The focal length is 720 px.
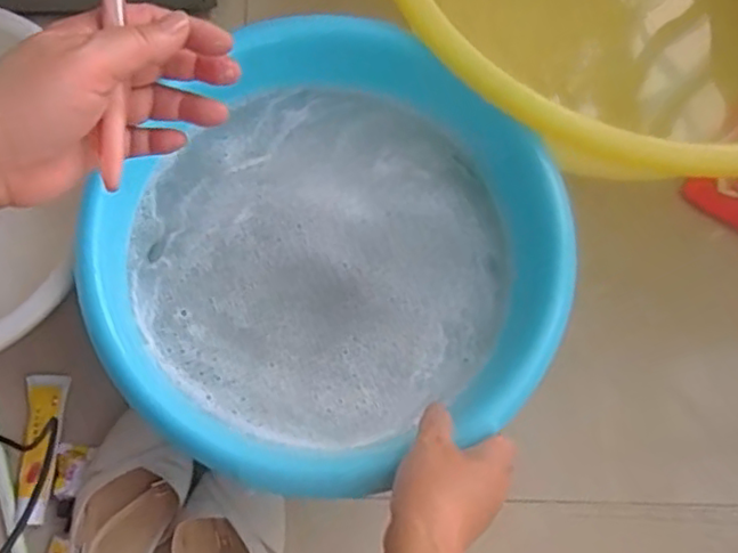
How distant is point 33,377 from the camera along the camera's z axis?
633mm

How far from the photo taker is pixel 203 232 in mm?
585

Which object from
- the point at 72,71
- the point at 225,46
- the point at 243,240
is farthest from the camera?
the point at 243,240

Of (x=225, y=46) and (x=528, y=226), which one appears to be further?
(x=528, y=226)

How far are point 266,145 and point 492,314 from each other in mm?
238

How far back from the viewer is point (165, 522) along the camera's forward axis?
0.596 m

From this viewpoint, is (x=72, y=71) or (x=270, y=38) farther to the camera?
(x=270, y=38)

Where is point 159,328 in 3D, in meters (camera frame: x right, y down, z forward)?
(-0.165, 0.041, 0.551)

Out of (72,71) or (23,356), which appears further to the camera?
(23,356)

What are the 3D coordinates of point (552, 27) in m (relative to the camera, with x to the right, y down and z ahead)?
(0.204, -0.279, 0.825)

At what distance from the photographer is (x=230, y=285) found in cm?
57.4

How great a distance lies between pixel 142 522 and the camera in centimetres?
59.4

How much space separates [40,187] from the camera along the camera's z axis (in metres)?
0.326

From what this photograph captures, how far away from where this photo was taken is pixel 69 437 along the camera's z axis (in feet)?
2.055

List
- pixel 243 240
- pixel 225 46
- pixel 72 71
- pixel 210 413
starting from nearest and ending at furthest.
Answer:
pixel 72 71 < pixel 225 46 < pixel 210 413 < pixel 243 240

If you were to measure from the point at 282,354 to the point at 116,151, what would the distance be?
10.09 inches

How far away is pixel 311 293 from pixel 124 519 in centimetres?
24.9

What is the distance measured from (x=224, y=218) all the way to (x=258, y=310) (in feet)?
0.276

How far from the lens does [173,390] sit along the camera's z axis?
538 mm

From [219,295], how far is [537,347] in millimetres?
246

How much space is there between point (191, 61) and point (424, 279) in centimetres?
28.8

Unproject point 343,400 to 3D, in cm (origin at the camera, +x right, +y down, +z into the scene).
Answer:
(-2.0, 9.6, 55.5)

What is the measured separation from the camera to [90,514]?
0.591 metres
